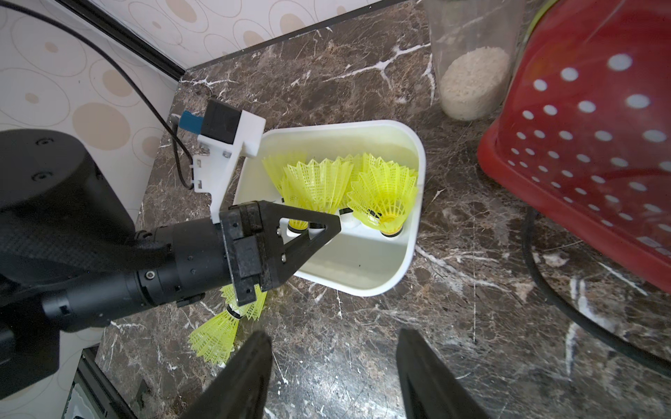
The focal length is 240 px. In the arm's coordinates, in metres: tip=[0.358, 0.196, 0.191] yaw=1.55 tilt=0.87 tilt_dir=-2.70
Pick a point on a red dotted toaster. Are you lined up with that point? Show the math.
Red dotted toaster: at (599, 145)
Going straight down, the gripper lands at: (417, 306)
Error right in the image: about 0.114 m
Error up in the image: about 0.082 m
Image right, in the arm's axes = (cos(yaw), sin(yaw)) = (cos(1.55), sin(1.55)) = (0.021, 1.000)
Image up, in the arm's axes = (-sin(yaw), cos(yaw)) = (-1.000, 0.021)
Move = error right * image right + error up * image up = 0.114 * (0.021, 1.000) + 0.082 * (-1.000, 0.021) = (-0.080, 0.116) m
Goal = tip + move = (0.358, 0.196) + (-0.080, 0.116) = (0.278, 0.312) m
Distance to move = sqrt((-0.080)^2 + 0.116^2) = 0.141 m
Lined up (within 0.02 m)? 0.141 >= 0.02, so no
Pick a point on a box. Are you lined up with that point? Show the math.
Box: at (398, 275)
Going straight down, the gripper lands at: (417, 306)
Error right in the image: about -0.001 m
Error up in the image: about 0.028 m
Image right, in the arm's axes = (cos(yaw), sin(yaw)) = (cos(1.55), sin(1.55)) = (0.021, 1.000)
Image up, in the arm's axes = (-sin(yaw), cos(yaw)) = (-1.000, 0.021)
Move = error right * image right + error up * image up = -0.001 * (0.021, 1.000) + 0.028 * (-1.000, 0.021) = (-0.028, 0.000) m
Goal = tip + move = (0.358, 0.196) + (-0.028, 0.000) = (0.330, 0.196) m
Distance to move = sqrt((-0.028)^2 + 0.000^2) = 0.028 m
Lined up (within 0.02 m)? 0.028 >= 0.02, so no
